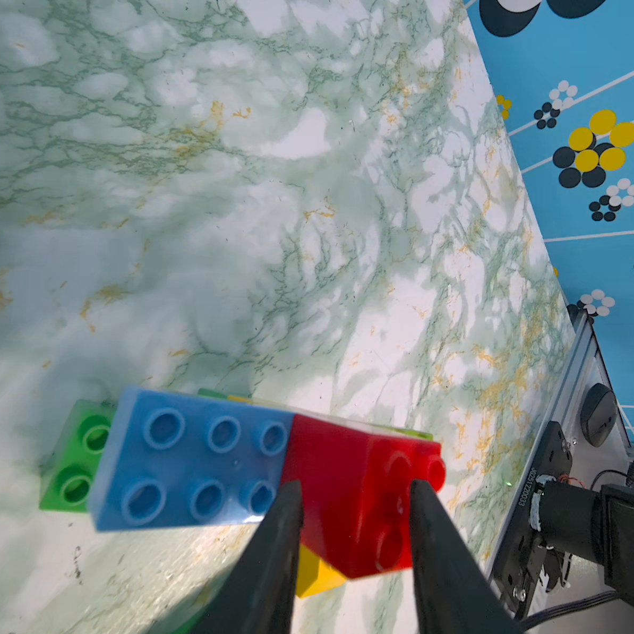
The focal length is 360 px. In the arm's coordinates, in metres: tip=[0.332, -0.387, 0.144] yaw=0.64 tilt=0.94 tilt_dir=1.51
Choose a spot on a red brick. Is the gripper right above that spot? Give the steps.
Red brick: pixel (351, 496)
Where the gripper would land: (348, 501)
Error right in the image: about -0.004 m
Error up in the image: about 0.003 m
Image right, in the arm's axes = (cos(yaw), sin(yaw)) = (cos(0.64), sin(0.64)) = (0.802, 0.597)
Image up, in the arm's axes = (-sin(yaw), cos(yaw)) = (-0.597, 0.802)
Move = error right * image right + error up * image up = -0.004 * (0.802, 0.597) + 0.003 * (-0.597, 0.802) = (-0.005, 0.000) m
Target = tip + move = (0.332, -0.387) + (-0.005, 0.000) = (0.327, -0.387) m
Distance to move = sqrt((-0.005)^2 + 0.000^2) = 0.005 m
Lined up (within 0.02 m)? 0.005 < 0.02, so yes
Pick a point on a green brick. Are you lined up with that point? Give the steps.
Green brick: pixel (75, 458)
Where the gripper would land: (348, 501)
Error right in the image: about -0.053 m
Error up in the image: about 0.003 m
Image right, in the arm's axes = (cos(yaw), sin(yaw)) = (cos(0.64), sin(0.64)) = (0.802, 0.597)
Image up, in the arm's axes = (-sin(yaw), cos(yaw)) = (-0.597, 0.802)
Move = error right * image right + error up * image up = -0.053 * (0.802, 0.597) + 0.003 * (-0.597, 0.802) = (-0.044, -0.029) m
Target = tip + move = (0.332, -0.387) + (-0.044, -0.029) = (0.288, -0.416) m
Distance to move = sqrt((-0.044)^2 + (-0.029)^2) = 0.053 m
Lined up (within 0.02 m)? 0.053 >= 0.02, so no
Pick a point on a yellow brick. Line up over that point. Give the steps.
Yellow brick: pixel (313, 574)
Where the gripper would land: (348, 501)
Error right in the image: about 0.063 m, ignoring height (the point only appears left of the landing spot because of the viewpoint)
Error up in the image: about -0.072 m
Image right, in the arm's axes = (cos(yaw), sin(yaw)) = (cos(0.64), sin(0.64)) = (0.802, 0.597)
Image up, in the arm's axes = (-sin(yaw), cos(yaw)) = (-0.597, 0.802)
Move = error right * image right + error up * image up = 0.063 * (0.802, 0.597) + (-0.072) * (-0.597, 0.802) = (0.094, -0.020) m
Target = tip + move = (0.332, -0.387) + (0.094, -0.020) = (0.426, -0.407) m
Distance to move = sqrt(0.094^2 + (-0.020)^2) = 0.096 m
Already lined up (within 0.02 m)? 0.096 >= 0.02, so no
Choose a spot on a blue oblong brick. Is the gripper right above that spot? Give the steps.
Blue oblong brick: pixel (191, 463)
Where the gripper would land: (348, 501)
Error right in the image: about -0.033 m
Error up in the image: about 0.009 m
Image right, in the arm's axes = (cos(yaw), sin(yaw)) = (cos(0.64), sin(0.64)) = (0.802, 0.597)
Image up, in the arm's axes = (-sin(yaw), cos(yaw)) = (-0.597, 0.802)
Move = error right * image right + error up * image up = -0.033 * (0.802, 0.597) + 0.009 * (-0.597, 0.802) = (-0.032, -0.012) m
Target = tip + move = (0.332, -0.387) + (-0.032, -0.012) = (0.300, -0.399) m
Distance to move = sqrt((-0.032)^2 + (-0.012)^2) = 0.034 m
Lined up (within 0.02 m)? 0.034 >= 0.02, so no
